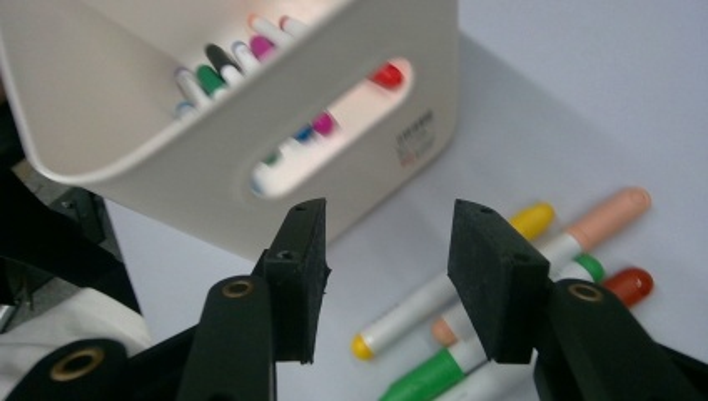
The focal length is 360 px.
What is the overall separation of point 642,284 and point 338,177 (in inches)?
6.19

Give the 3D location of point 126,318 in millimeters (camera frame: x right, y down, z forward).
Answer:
(-226, 117, 357)

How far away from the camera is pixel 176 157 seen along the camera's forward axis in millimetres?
114

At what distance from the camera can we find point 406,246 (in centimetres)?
22.7

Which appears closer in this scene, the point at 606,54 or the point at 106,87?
the point at 106,87

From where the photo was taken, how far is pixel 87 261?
50.2 centimetres

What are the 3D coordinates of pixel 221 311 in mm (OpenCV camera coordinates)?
(-22, 19, 61)

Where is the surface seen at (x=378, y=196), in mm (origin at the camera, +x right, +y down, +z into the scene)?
(15, -3, 225)

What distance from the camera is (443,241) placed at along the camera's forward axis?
0.223 meters

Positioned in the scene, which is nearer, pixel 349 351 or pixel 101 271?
pixel 349 351

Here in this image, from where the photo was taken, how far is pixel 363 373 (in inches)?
8.07

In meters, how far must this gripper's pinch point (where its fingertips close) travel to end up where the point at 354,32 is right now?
0.063

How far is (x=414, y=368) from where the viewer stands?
0.189m

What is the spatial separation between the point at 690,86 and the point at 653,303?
13.8 cm

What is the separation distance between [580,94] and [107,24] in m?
0.350

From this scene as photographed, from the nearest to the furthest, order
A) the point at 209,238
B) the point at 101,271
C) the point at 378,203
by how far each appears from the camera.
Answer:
1. the point at 209,238
2. the point at 378,203
3. the point at 101,271

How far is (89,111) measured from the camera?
179mm

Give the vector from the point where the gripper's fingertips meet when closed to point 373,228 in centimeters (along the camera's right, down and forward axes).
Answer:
(0.4, 1.1, 12.6)

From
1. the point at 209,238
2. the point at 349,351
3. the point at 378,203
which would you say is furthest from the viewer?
the point at 378,203

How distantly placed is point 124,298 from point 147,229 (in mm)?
141

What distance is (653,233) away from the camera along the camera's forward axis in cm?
19.4

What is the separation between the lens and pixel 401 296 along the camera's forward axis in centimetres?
21.6

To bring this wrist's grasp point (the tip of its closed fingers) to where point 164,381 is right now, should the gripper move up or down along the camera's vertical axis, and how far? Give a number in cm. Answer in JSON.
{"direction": "down", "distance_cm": 2.4}

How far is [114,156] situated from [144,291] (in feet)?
0.466

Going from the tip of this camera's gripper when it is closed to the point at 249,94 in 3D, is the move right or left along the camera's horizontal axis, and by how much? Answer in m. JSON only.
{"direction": "left", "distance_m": 0.041}

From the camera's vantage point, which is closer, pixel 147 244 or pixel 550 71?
pixel 550 71

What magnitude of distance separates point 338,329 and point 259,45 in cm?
24.0
